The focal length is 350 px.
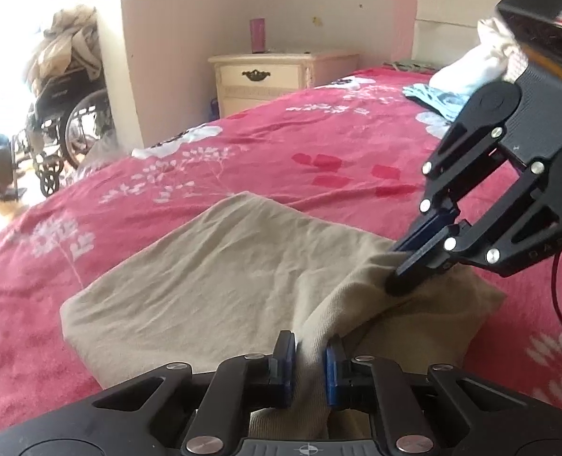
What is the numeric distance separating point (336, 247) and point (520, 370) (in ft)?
0.541

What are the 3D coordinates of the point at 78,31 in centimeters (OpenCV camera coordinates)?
(-97.5, -96.7, 134.7)

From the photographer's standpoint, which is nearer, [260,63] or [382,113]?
[382,113]

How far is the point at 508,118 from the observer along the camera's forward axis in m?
0.167

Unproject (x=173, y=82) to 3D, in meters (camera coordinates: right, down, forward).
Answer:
(-0.489, -0.668, 1.505)

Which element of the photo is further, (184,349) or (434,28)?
(434,28)

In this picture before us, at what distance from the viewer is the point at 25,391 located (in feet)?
0.693

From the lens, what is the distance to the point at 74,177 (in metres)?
1.595

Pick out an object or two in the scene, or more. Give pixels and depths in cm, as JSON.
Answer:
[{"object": "purple cup", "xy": [257, 35], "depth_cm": 136.7}, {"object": "red floral bedspread", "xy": [309, 156], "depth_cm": 53.0}]

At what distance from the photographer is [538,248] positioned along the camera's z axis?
12.7 cm

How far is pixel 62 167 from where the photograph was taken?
1.691 m

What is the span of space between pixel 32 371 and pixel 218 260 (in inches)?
7.34

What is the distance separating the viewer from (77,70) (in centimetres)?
144.9

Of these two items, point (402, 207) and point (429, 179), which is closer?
point (429, 179)

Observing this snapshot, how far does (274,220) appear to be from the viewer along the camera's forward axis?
0.307m

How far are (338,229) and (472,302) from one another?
0.407ft

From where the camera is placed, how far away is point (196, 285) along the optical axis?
0.780 ft
